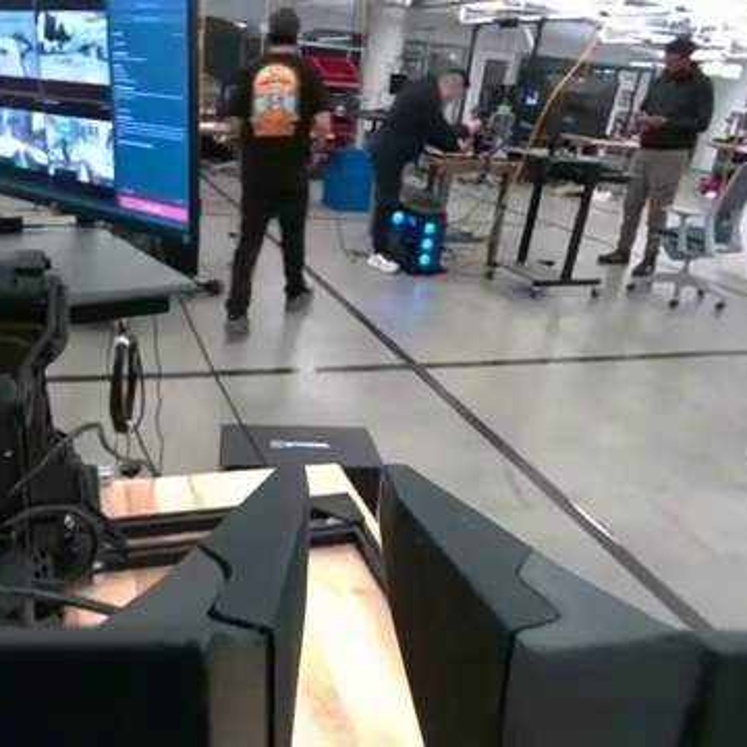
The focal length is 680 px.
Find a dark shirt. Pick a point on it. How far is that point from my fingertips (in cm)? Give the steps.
Where the fingertips would meet: at (346, 489), depth ≈ 10.9 cm
Dark shirt: at (679, 100), depth ≈ 472.4 cm
Ahead = object depth − fingertip depth = 472.4 − 10.9 = 461.5 cm
Right of the fingertips ≈ 281.1 cm
Down from the fingertips ≈ -195.8 cm
Straight-line distance = √(ahead² + right² + down²) = √(461.5² + 281.1² + (-195.8)²) = 574.7 cm
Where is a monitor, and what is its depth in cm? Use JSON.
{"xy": [69, 73], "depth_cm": 109.1}
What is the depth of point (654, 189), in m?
5.014
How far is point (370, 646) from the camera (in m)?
0.693
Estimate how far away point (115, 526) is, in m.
0.793
